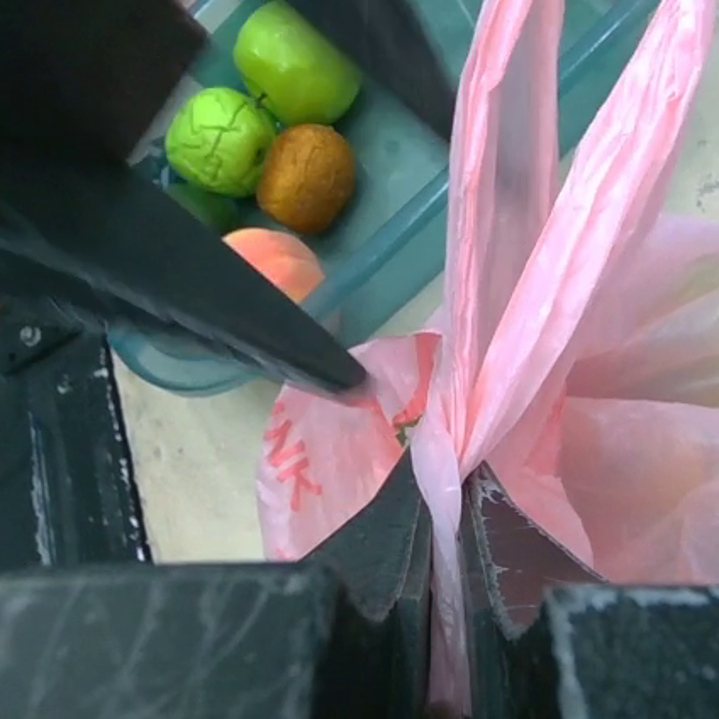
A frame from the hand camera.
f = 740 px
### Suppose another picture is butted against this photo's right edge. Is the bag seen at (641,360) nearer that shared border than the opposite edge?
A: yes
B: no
A

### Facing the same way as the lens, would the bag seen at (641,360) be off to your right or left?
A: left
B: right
B

